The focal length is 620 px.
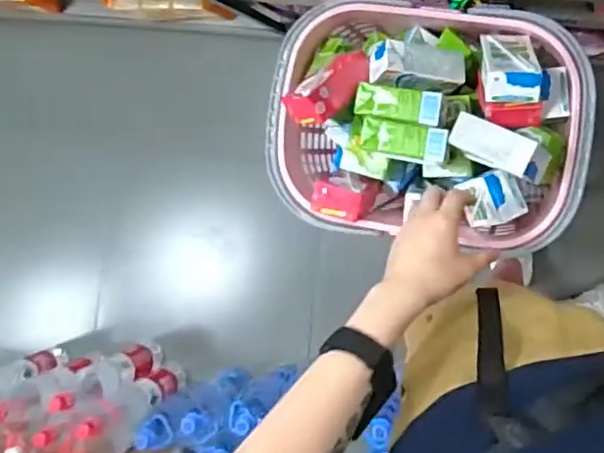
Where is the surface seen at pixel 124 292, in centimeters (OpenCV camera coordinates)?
(-44.2, 15.6, 183.1)

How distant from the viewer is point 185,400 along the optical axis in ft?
5.239

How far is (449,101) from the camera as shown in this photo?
2.517ft

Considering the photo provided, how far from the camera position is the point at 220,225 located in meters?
1.802

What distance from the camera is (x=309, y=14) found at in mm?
819

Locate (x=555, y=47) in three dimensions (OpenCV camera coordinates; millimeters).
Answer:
(317, -222, 706)

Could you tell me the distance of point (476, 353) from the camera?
0.573 meters

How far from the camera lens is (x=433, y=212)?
64.2 centimetres

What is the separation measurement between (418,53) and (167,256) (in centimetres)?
121.2

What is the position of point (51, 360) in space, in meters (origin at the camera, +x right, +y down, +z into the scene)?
(-0.591, 0.311, 1.790)

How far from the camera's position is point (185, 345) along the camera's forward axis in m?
1.792

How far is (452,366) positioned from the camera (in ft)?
1.898

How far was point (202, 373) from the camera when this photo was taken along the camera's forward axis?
5.813 ft
